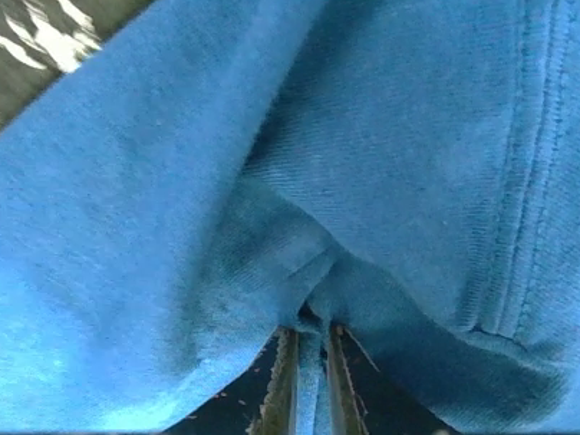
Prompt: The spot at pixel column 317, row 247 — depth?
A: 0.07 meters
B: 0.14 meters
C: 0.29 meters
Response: B

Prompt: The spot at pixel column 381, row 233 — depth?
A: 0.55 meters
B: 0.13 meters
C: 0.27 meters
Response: B

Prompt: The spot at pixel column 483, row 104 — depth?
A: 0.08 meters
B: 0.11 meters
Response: B

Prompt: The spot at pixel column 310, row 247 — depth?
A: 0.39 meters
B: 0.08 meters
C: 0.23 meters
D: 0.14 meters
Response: D

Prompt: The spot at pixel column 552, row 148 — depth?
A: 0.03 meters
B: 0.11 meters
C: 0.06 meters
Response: B

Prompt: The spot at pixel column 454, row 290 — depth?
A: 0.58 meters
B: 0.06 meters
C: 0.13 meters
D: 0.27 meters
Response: C

